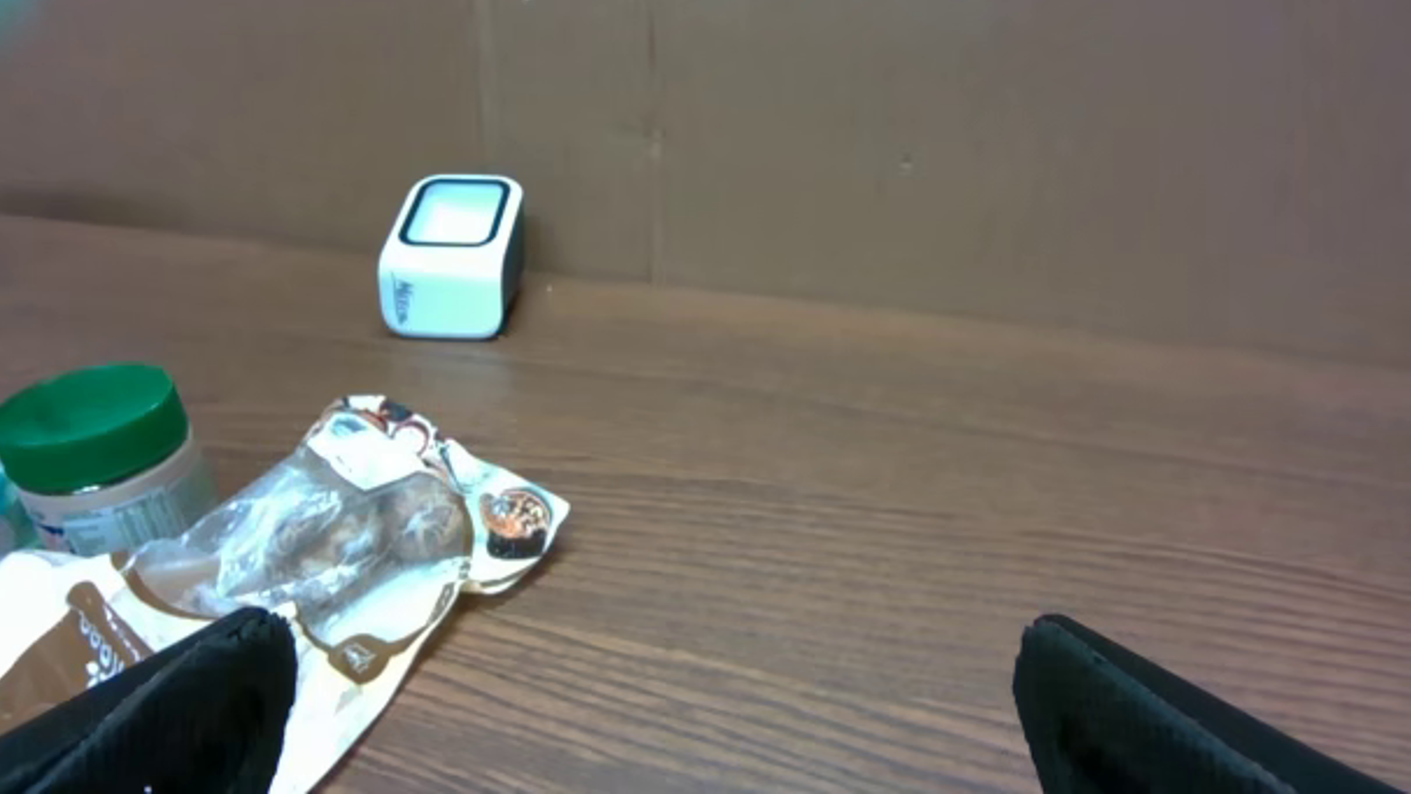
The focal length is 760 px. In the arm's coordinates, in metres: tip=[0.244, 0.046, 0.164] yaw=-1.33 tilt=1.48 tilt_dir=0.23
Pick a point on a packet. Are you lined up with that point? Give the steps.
Packet: at (383, 525)
Spot straight below the gripper: below the picture
Offset right in the picture ≈ -0.117 m
Offset up in the picture ≈ 0.183 m
Picture right, in the arm's axes = (cos(yaw), sin(yaw)) = (cos(-1.33), sin(-1.33)) = (0.238, -0.971)
Picture up, in the arm's axes = (-sin(yaw), cos(yaw)) = (0.971, 0.238)
Move = offset right × picture right + offset up × picture up = -0.117 × (0.238, -0.971) + 0.183 × (0.971, 0.238) = (0.150, 0.157) m
New position = tip + move = (0.244, 0.046) + (0.150, 0.157) = (0.394, 0.203) m
Length of the move = √(0.150² + 0.157²) = 0.217 m
Lined up (within 0.02 m)? 0.217 ≥ 0.02, so no
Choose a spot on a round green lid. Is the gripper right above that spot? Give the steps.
Round green lid: at (94, 424)
Spot straight below the gripper: below the picture
Offset right in the picture ≈ -0.225 m
Offset up in the picture ≈ 0.184 m
Picture right, in the arm's axes = (cos(yaw), sin(yaw)) = (cos(-1.33), sin(-1.33)) = (0.238, -0.971)
Picture up, in the arm's axes = (-sin(yaw), cos(yaw)) = (0.971, 0.238)
Move = offset right × picture right + offset up × picture up = -0.225 × (0.238, -0.971) + 0.184 × (0.971, 0.238) = (0.125, 0.262) m
New position = tip + move = (0.244, 0.046) + (0.125, 0.262) = (0.369, 0.308) m
Length of the move = √(0.125² + 0.262²) = 0.290 m
Lined up (within 0.02 m)? 0.290 ≥ 0.02, so no
